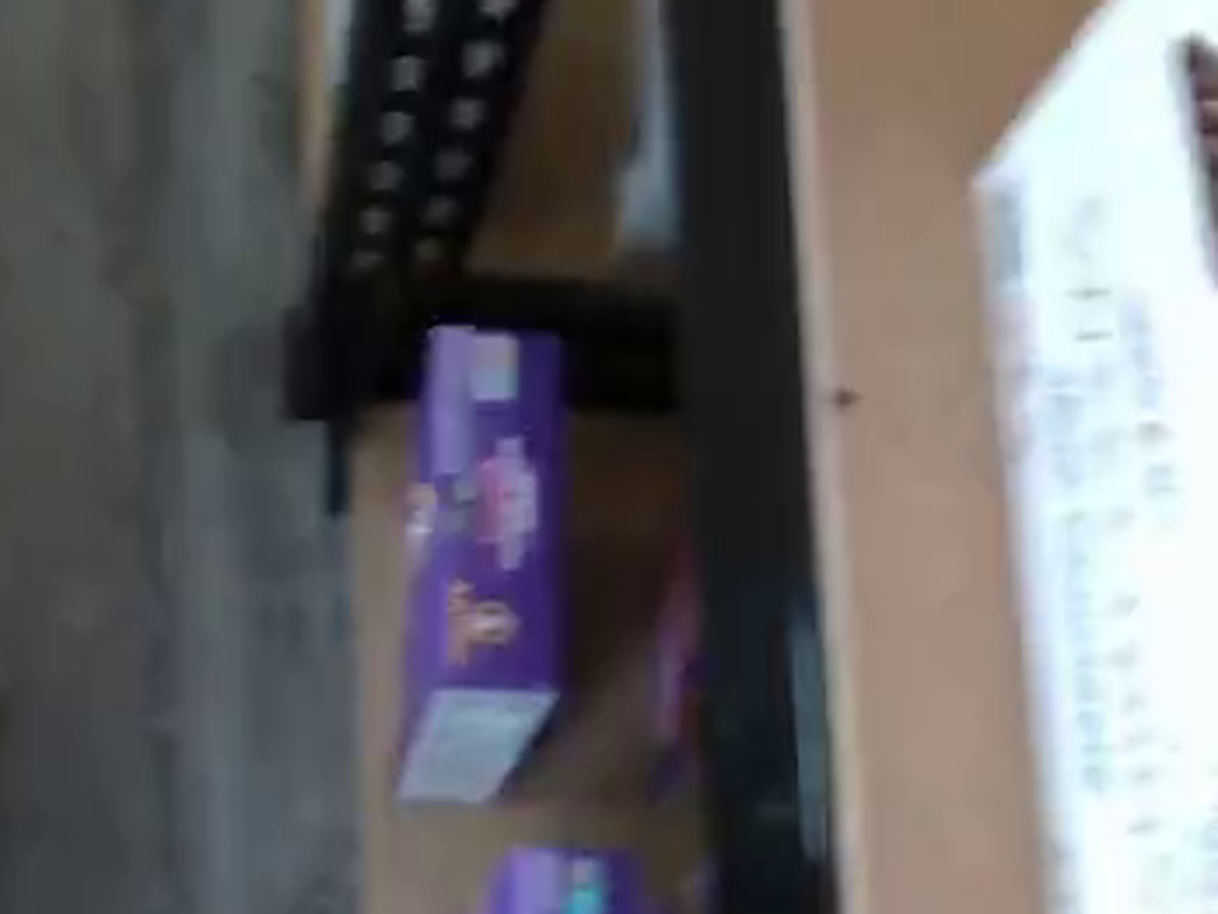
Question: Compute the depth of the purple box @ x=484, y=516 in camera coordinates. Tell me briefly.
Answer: Relative to the camera, the purple box @ x=484, y=516 sits at a depth of 78.0 cm.

